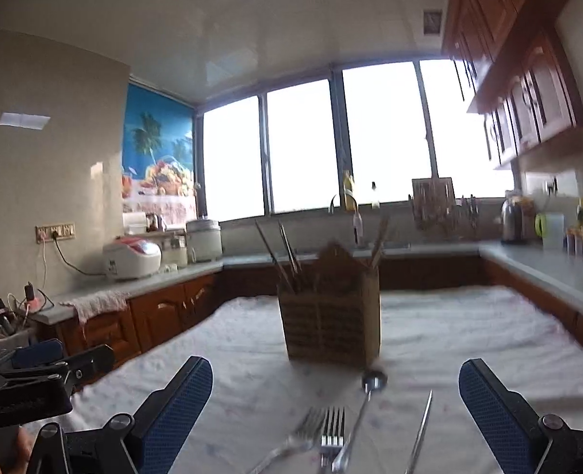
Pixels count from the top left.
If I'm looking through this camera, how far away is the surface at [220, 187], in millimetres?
That's 2628 millimetres.

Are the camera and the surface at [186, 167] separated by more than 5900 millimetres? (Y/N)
N

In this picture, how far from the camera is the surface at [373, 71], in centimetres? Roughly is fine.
208 centimetres or so.

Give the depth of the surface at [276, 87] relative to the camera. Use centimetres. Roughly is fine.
It's 236 centimetres away.

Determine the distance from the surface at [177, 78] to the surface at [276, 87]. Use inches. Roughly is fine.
I get 34 inches.

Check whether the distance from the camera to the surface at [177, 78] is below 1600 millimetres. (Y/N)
N

